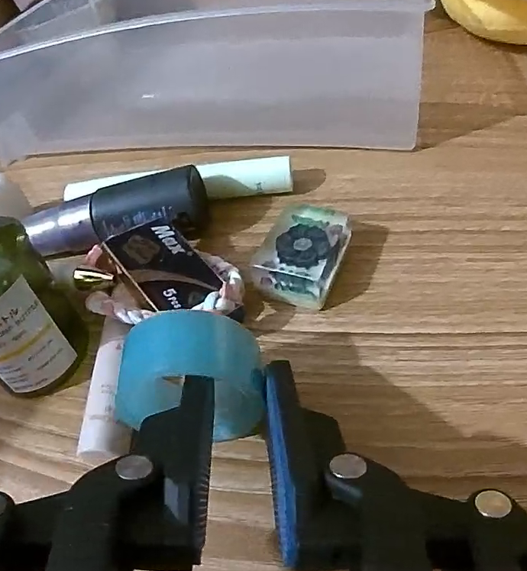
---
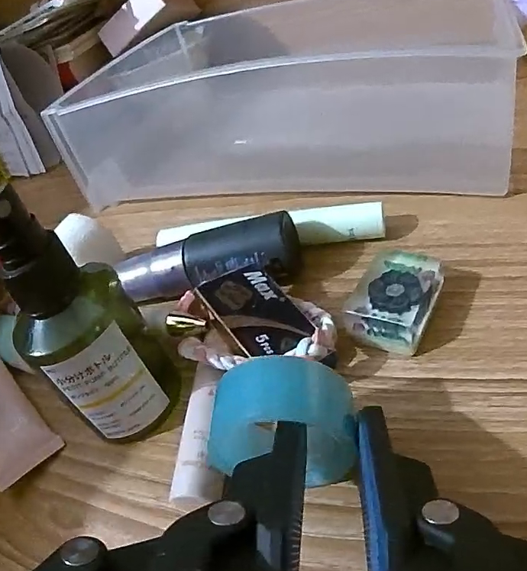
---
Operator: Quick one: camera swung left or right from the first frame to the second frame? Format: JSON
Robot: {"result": "left"}
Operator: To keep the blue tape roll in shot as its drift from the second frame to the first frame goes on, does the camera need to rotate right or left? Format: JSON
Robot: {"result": "left"}
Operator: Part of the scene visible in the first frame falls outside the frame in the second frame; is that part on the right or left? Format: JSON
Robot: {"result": "right"}
